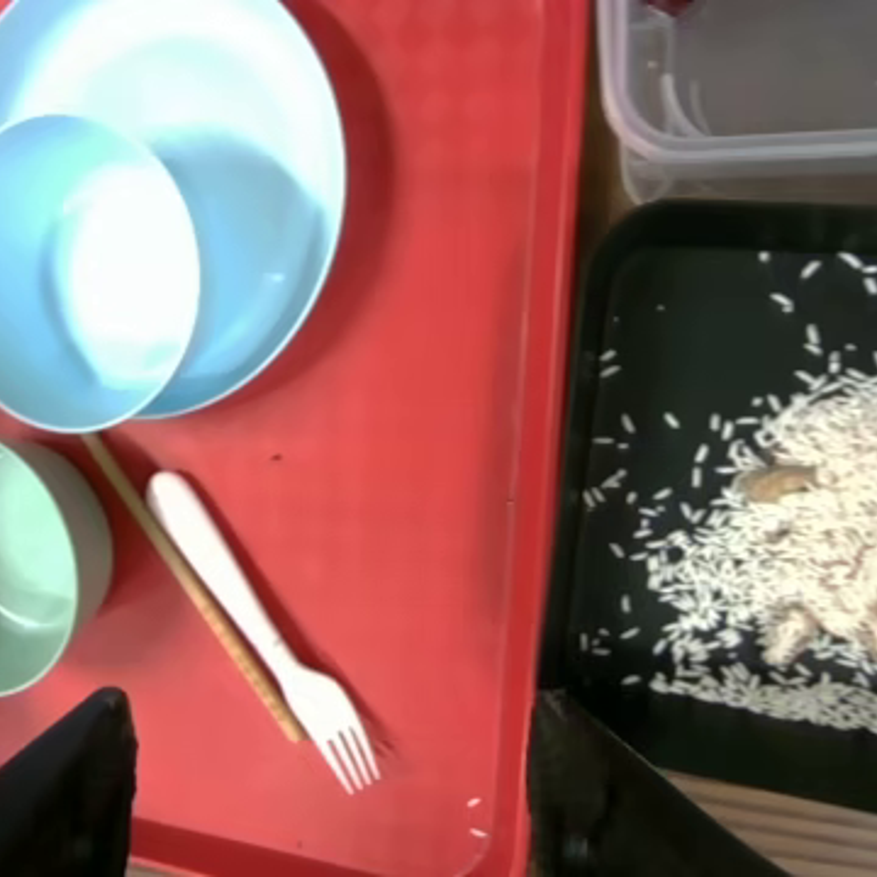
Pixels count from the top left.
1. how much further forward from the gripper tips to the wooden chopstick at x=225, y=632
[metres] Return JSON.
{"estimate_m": 0.206}
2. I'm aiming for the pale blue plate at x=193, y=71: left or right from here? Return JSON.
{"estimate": "left"}
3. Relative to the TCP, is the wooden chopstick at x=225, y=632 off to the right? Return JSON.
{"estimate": false}
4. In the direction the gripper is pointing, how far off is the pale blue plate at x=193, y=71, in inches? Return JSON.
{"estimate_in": 10.9}
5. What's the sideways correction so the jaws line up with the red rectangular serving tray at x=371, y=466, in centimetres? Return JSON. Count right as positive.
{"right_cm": 1.6}
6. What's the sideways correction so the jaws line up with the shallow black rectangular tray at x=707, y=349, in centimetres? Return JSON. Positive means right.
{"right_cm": 13.2}
